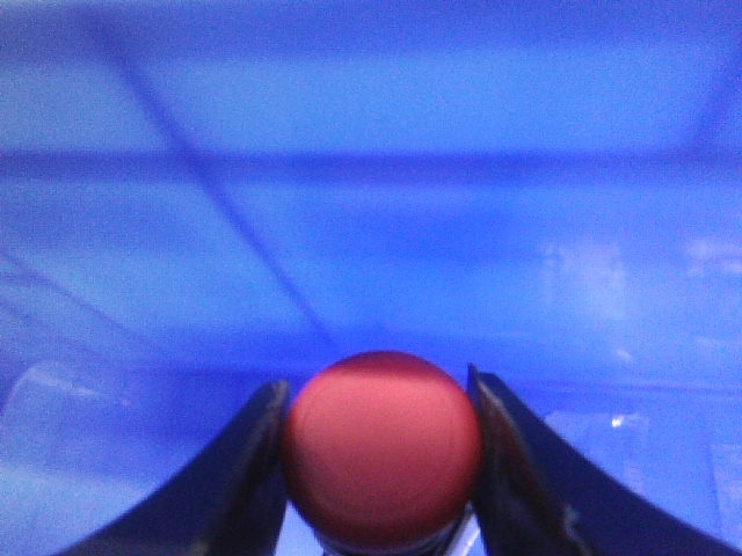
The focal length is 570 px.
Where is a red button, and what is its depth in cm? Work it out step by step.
Position in the image: (383, 448)
Edges: (283, 459), (480, 442)
Size in pixels = √((480 - 283)² + (459 - 442)²) = 198 px
Real size ≈ 3.4 cm
Depth = focal length · real size / size in pixels = 570 · 3.4 / 198 = 9.8 cm
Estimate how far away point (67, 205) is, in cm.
10.5
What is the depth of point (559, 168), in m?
0.085
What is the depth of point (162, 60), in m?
0.072
